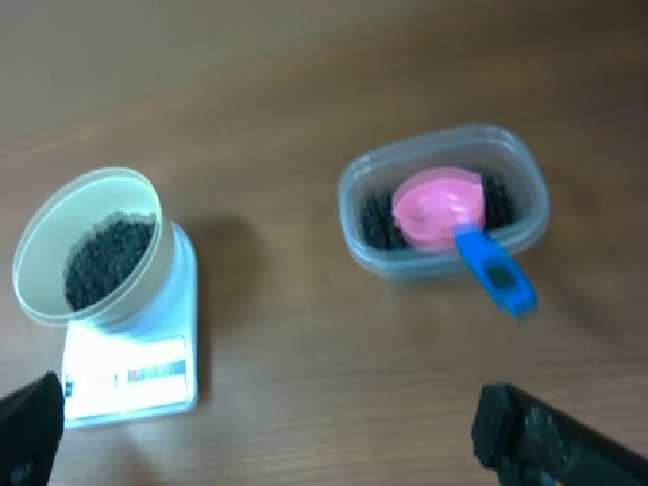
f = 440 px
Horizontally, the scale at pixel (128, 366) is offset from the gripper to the left.
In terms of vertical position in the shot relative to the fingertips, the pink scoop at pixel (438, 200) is further up.
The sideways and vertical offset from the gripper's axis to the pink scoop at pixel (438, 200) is 14.1 cm right and 5.6 cm down.
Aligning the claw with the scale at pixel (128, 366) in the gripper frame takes 14.9 cm left and 22.4 cm down.
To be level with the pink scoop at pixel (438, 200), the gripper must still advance 29.7 cm.
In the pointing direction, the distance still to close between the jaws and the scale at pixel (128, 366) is 27.3 cm.
